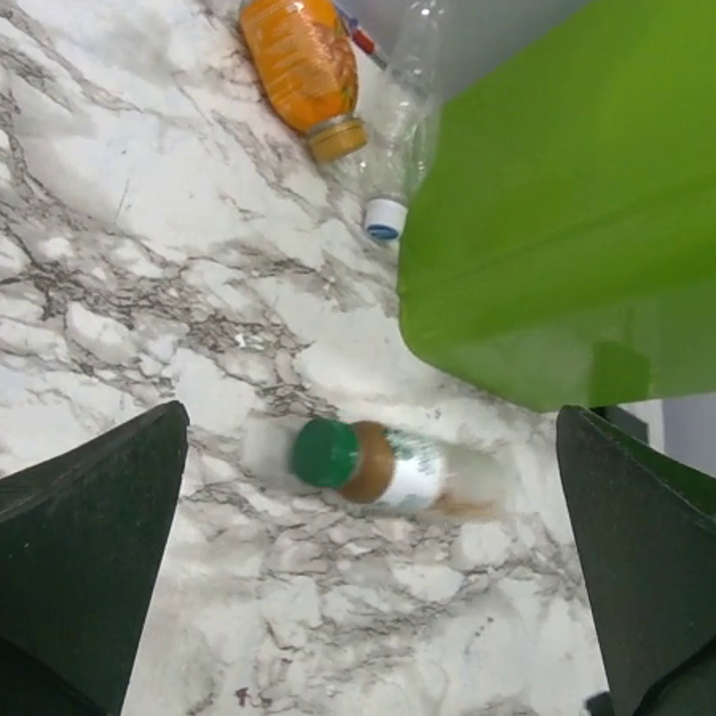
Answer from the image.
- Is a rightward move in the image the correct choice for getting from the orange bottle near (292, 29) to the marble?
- No
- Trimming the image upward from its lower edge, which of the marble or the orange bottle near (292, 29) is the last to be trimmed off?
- The orange bottle
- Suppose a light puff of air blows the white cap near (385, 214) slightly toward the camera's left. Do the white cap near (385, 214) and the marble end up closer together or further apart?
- Closer together
